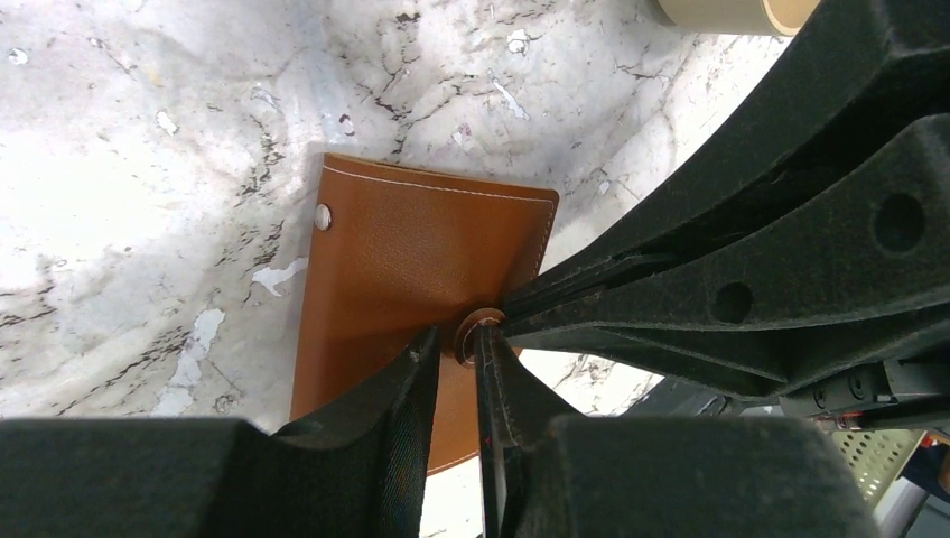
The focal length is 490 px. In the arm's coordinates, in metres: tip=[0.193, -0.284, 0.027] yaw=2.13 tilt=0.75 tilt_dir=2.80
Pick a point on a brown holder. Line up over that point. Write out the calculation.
Brown holder: at (430, 240)
Spot straight below the gripper: (454, 334)
Gap right in the picture ≈ -0.006 m
Gap up in the picture ≈ 0.031 m
Picture right, in the arm's axes = (cos(yaw), sin(yaw)) = (cos(2.13), sin(2.13)) = (-0.531, 0.848)
Picture up, in the arm's axes = (-sin(yaw), cos(yaw)) = (-0.848, -0.531)
Move = gap right × picture right + gap up × picture up = -0.006 × (-0.531, 0.848) + 0.031 × (-0.848, -0.531) = (-0.023, -0.022) m
Goal = tip + move = (0.193, -0.284) + (-0.023, -0.022) = (0.170, -0.306) m
Distance to move = √((-0.023)² + (-0.022)²) = 0.032 m
Lined up already (within 0.02 m)? 0.032 ≥ 0.02, so no
